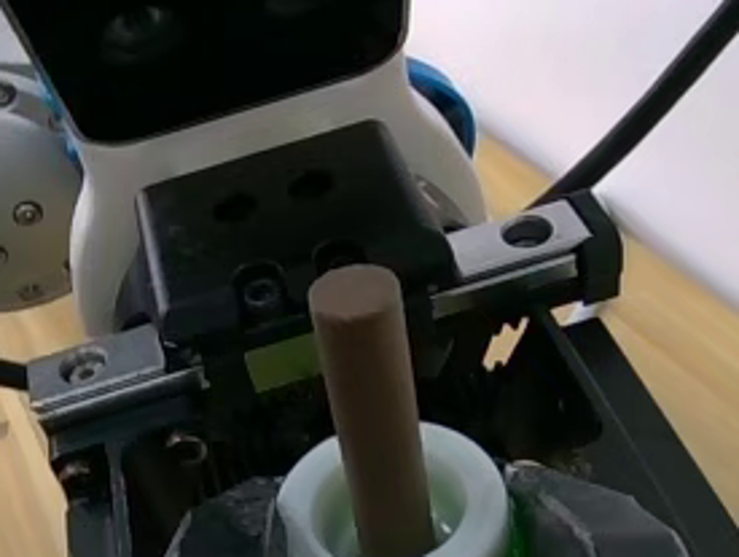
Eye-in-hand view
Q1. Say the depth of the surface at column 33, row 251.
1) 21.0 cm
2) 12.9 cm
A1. 1)

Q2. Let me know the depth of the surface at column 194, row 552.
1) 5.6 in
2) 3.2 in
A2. 2)

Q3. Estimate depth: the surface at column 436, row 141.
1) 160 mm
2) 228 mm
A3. 1)

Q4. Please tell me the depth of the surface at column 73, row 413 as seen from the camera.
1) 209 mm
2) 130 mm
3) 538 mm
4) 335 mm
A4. 2)

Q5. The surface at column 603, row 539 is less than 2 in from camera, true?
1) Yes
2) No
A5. 2)

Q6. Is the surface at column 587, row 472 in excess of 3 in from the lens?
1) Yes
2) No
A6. 1)

